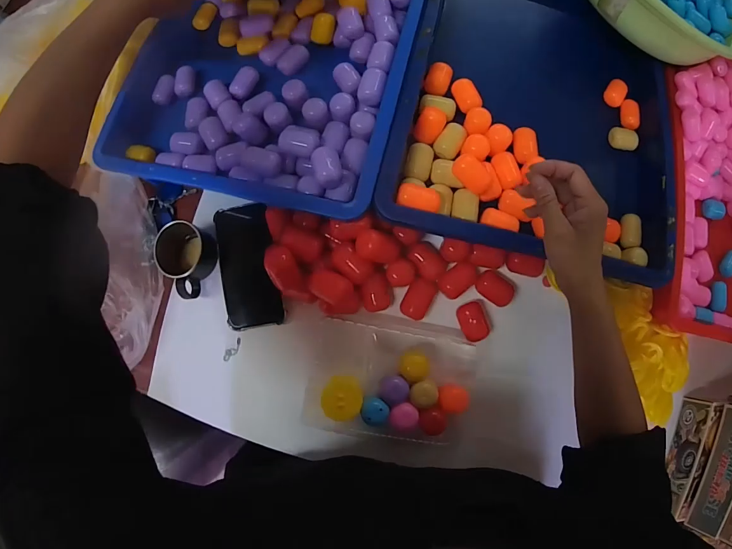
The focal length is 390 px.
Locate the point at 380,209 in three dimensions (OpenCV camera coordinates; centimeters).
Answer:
(1.4, -6.4, 38.4)

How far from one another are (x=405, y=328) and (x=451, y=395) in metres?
0.099

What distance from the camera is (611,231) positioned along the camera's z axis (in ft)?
1.408

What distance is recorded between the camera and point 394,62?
0.414 metres

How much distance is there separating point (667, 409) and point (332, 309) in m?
0.484

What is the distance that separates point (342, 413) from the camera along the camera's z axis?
37.8 cm

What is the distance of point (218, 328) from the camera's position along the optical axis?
45.4 centimetres

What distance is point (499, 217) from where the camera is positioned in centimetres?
42.9

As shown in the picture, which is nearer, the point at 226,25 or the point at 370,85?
the point at 370,85

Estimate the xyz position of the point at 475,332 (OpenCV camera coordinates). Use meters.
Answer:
(0.121, 0.065, 0.422)

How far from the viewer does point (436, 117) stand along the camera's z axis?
1.420 feet

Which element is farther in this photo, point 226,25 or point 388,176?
point 226,25

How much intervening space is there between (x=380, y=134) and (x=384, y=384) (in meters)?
0.264

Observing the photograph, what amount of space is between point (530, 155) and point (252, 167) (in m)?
0.333

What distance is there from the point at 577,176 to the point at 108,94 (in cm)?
55.9

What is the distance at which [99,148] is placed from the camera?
41.4 cm

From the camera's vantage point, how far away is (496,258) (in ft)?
1.430

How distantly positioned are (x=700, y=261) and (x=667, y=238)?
125 millimetres

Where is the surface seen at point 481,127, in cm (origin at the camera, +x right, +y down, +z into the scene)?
(13.7, -17.4, 42.7)

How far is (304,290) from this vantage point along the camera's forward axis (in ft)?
1.361
